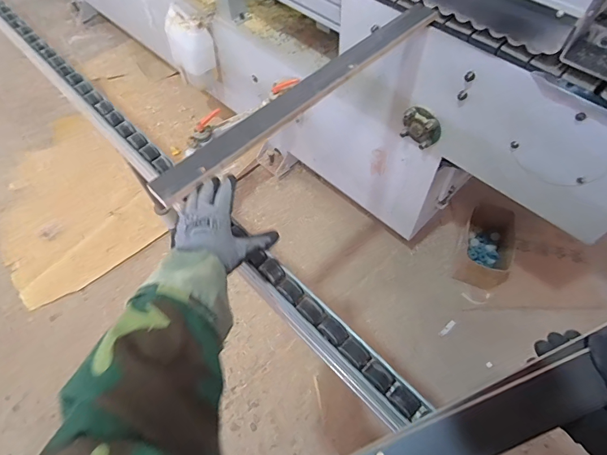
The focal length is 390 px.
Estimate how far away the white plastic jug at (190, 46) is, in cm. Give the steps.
Endpoints: (174, 3), (199, 89)
True size ≈ 35.0 cm
Apparent size = √((199 − 174)² + (89 − 3)²) = 90 px
Depth = focal length × true size ÷ apparent size = 390 × 35.0 ÷ 90 = 151.7 cm
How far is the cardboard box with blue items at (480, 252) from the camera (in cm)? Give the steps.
Endpoints: (496, 205), (477, 287)
True size ≈ 32.1 cm
Apparent size = √((496 − 477)² + (287 − 205)²) = 84 px
Depth = focal length × true size ÷ apparent size = 390 × 32.1 ÷ 84 = 149.0 cm
